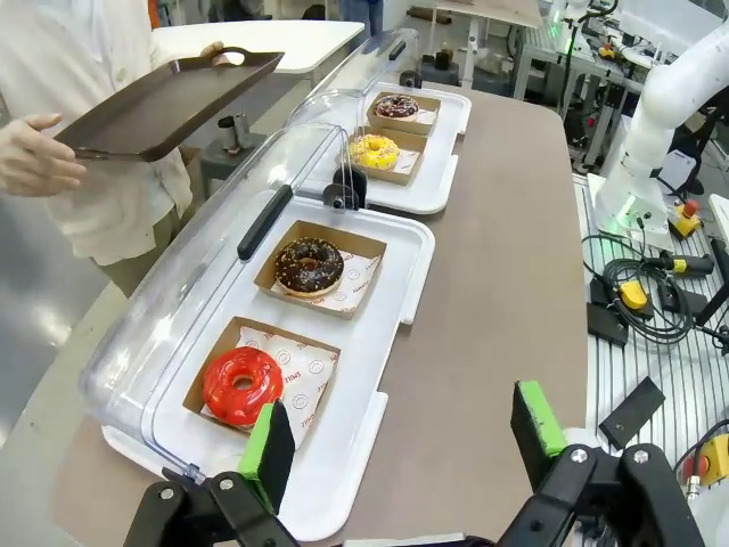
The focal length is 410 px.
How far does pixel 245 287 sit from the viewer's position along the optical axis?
55.5 cm

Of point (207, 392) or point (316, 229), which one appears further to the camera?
point (316, 229)

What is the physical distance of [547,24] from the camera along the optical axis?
214.8cm

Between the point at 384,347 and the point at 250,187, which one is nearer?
the point at 250,187

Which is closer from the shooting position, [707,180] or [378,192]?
[378,192]

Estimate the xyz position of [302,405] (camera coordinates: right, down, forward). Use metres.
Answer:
(-0.069, 0.142, 0.448)

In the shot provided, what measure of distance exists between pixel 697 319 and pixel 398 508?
64.6 centimetres

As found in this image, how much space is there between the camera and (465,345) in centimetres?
50.6

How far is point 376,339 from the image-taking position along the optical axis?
504 millimetres

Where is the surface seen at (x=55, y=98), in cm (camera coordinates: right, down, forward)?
(-44.9, -26.3, 43.9)

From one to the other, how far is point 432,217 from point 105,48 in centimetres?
59.9

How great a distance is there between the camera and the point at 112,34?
478 millimetres

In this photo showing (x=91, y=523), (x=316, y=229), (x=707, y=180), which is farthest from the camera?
(x=707, y=180)

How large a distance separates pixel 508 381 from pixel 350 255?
0.900 feet

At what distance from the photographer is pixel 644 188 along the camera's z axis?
785 mm

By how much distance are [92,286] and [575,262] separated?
1.939m

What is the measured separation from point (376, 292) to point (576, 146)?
239.5cm

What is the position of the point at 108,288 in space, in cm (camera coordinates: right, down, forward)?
(-116.7, 4.3, 164.3)

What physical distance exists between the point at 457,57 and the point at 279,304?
9.722 ft

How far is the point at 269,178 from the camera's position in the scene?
1.383ft

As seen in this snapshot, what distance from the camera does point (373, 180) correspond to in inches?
27.45

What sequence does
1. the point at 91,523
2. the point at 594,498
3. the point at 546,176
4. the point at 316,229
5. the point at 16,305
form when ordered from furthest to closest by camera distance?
the point at 16,305 → the point at 546,176 → the point at 316,229 → the point at 91,523 → the point at 594,498

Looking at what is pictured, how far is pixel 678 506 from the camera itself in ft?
0.199
